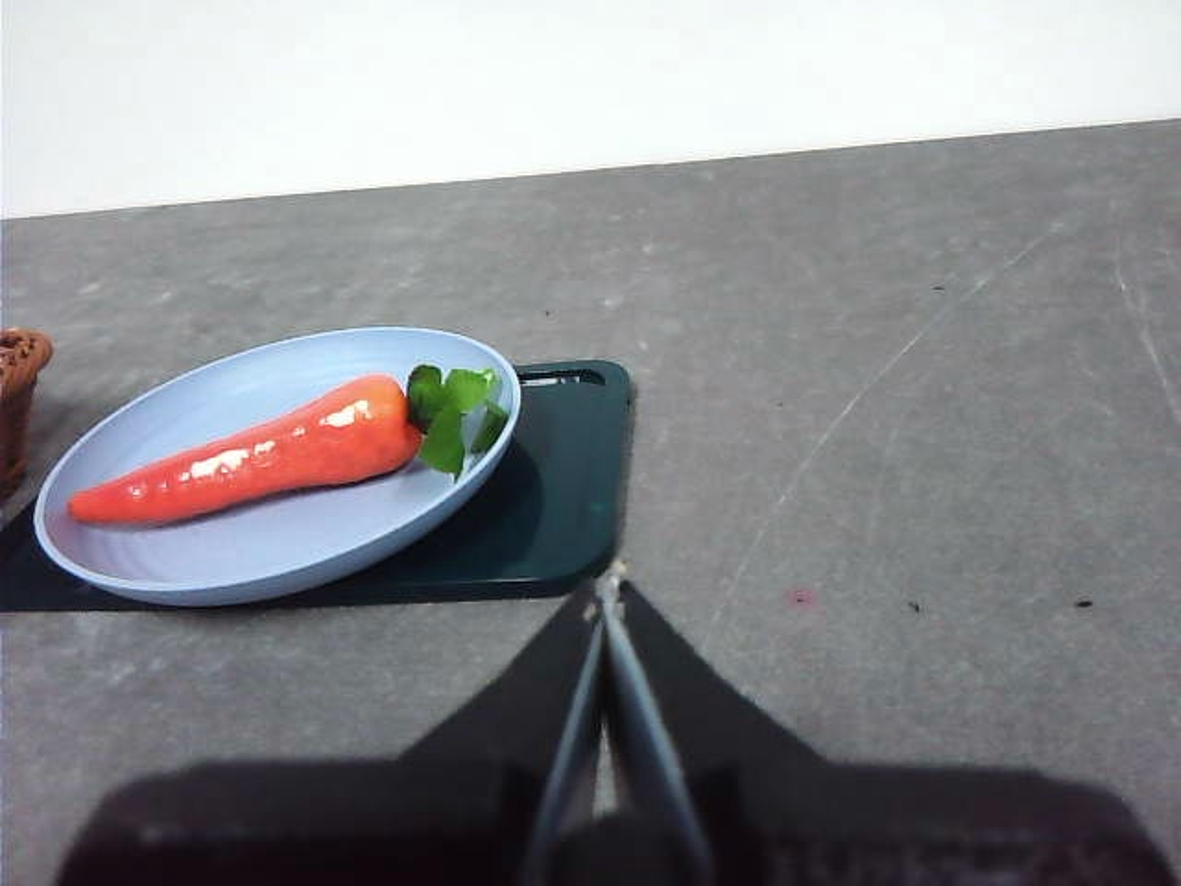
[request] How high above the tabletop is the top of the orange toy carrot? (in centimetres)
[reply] Around 4.7 cm.
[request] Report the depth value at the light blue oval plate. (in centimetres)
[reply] Around 32.8 cm.
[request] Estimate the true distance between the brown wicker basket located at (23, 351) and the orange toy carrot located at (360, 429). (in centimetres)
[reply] Around 17.6 cm.
